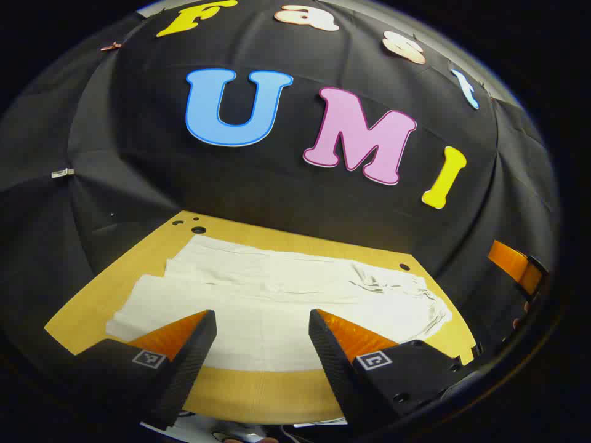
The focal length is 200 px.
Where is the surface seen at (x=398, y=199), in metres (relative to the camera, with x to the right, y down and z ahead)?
(0.398, -0.097, 0.680)

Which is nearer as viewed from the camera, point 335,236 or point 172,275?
point 172,275

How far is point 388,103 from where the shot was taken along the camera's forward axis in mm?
479

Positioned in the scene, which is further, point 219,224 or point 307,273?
point 219,224

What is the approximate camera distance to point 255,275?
1.584 ft

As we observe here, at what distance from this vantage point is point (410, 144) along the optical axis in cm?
55.2

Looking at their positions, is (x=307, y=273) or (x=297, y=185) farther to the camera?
(x=297, y=185)

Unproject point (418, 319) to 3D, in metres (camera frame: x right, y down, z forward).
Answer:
(0.381, 0.320, 0.433)

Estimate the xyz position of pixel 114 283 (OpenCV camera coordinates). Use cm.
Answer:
(-40.5, 16.5, 28.4)

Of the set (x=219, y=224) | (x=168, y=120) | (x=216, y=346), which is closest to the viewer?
(x=216, y=346)

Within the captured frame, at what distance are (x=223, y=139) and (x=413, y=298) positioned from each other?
0.850 m

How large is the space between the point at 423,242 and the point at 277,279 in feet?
2.410

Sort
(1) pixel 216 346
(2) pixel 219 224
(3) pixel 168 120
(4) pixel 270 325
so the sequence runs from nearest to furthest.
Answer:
(1) pixel 216 346 → (4) pixel 270 325 → (3) pixel 168 120 → (2) pixel 219 224

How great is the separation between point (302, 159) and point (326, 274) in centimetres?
40.9

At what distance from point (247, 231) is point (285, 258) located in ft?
0.671

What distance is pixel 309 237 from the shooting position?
0.791 metres

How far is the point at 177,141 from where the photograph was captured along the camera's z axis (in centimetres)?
52.4

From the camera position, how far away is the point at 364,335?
110mm

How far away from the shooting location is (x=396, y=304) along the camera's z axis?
0.492 m

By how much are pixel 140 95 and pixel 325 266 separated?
0.934 m

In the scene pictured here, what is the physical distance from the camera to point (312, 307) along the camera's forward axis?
424 mm

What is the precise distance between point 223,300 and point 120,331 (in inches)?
9.43

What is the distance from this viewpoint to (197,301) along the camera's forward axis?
346 millimetres
